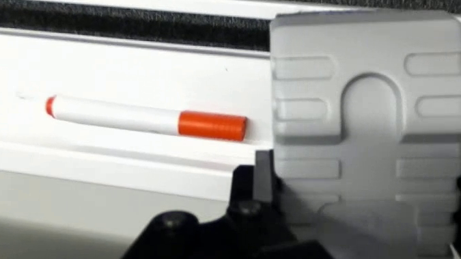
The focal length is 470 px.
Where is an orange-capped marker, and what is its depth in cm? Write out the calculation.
Pixel: (212, 126)
Endpoints: (45, 107), (245, 129)
Size in the image = sqrt((245 - 45)^2 + (129 - 107)^2) = 201 px
Physical size: about 13.7 cm
Depth = focal length * physical size / size in the image = 470 * 13.7 / 201 = 32.0 cm
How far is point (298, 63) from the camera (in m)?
0.145
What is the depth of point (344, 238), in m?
0.159
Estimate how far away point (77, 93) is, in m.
0.321
